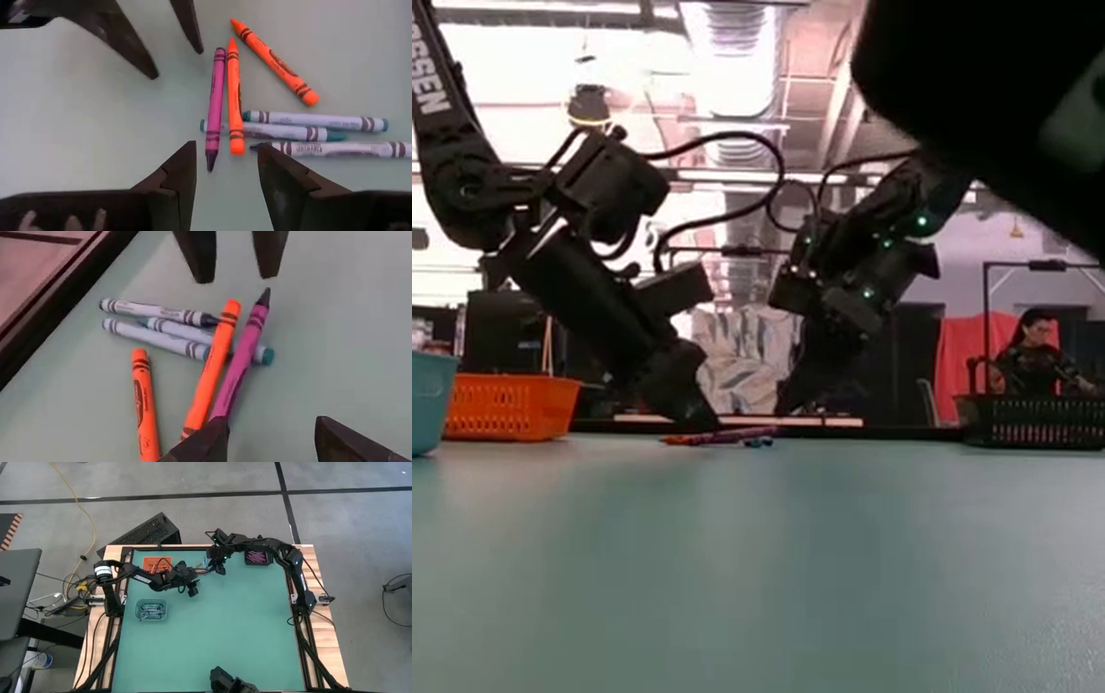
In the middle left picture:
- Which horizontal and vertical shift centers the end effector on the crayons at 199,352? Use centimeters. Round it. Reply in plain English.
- Pointing the fingers straight at the crayons at 199,352 calls for a shift of 3 cm to the left and 2 cm up.
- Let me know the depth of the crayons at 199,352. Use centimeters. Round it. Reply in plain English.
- From where the picture was taken, the crayons at 199,352 is about 15 cm away.
